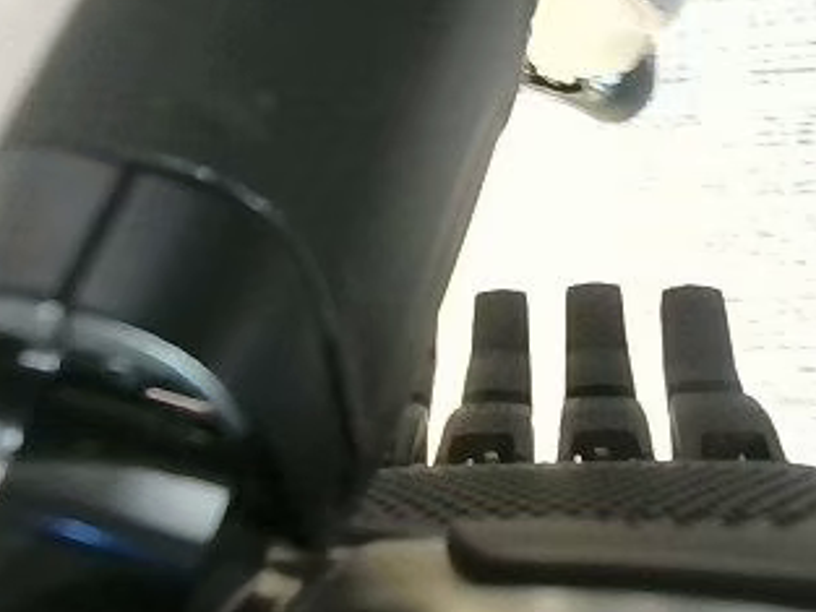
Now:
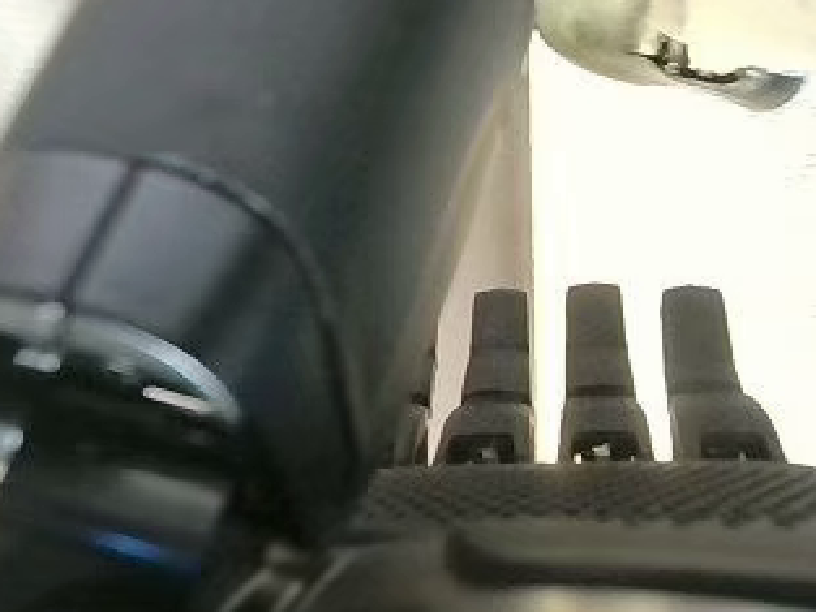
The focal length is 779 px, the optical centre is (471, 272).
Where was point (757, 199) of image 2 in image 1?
[601, 205]
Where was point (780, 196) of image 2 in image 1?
[622, 204]
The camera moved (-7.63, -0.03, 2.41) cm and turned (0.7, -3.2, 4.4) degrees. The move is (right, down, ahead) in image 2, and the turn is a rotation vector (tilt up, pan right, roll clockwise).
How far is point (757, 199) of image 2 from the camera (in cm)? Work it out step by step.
Same point in image 1: (601, 205)
Lens distortion: small
With the camera's turn undone = (601, 205) rotated by (-0.7, 3.2, -4.4) degrees = (641, 202)
Disparity in x = 641 − 757 = -116 px
Pixels from centre = 641 − 471 = 170 px
Depth = (focal length × move right − pixels from centre × move ahead) / disparity = (779 × (-7.63) − 170 × 2.41) / (-116) = (-5943.77 − 409.7) / (-116) = -6353.47 / (-116) = 54.8 cm
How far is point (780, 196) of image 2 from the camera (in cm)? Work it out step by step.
Same point in image 1: (622, 204)
Lens distortion: small
With the camera's turn undone = (622, 204) rotated by (-0.7, 3.2, -4.4) degrees = (662, 200)
Disparity in x = 662 − 780 = -118 px
Pixels from centre = 662 − 471 = 191 px
Depth = (focal length × move right − pixels from centre × move ahead) / disparity = (779 × (-7.63) − 191 × 2.41) / (-118) = (-5943.77 − 460.31) / (-118) = -6404.08 / (-118) = 54.3 cm
